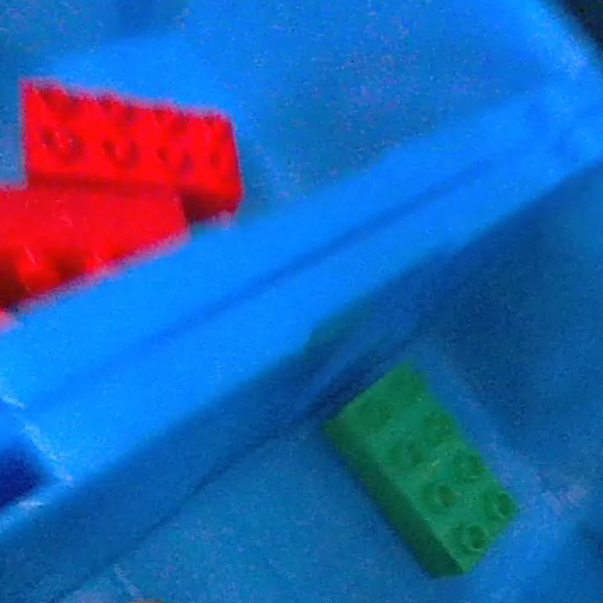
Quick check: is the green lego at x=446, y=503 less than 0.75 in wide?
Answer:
No.
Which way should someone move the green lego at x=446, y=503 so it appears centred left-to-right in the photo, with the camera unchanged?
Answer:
Left.
